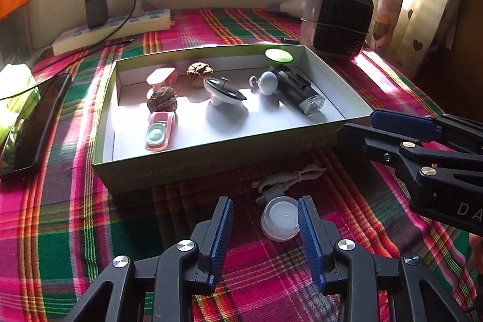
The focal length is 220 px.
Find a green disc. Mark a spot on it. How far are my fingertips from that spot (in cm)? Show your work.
Where the fingertips would meet: at (264, 203), depth ≈ 13.1 cm
Green disc: at (278, 55), depth ≈ 25.0 cm
Forward = object depth - fingertip depth = 25.0 - 13.1 = 11.9 cm
Right of the fingertips ≈ 1.7 cm
Down from the fingertips ≈ -14.1 cm
Total distance = √(forward² + right² + down²) = √(11.9² + 1.7² + (-14.1)²) = 18.5 cm
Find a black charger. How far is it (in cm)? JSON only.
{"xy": [96, 8], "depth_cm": 26.0}
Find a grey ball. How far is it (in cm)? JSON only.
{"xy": [268, 82], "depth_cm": 22.8}
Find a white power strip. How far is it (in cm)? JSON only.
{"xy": [138, 24], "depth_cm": 31.2}
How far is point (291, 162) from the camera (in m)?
0.185
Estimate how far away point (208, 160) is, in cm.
14.8
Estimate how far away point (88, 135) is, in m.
0.164
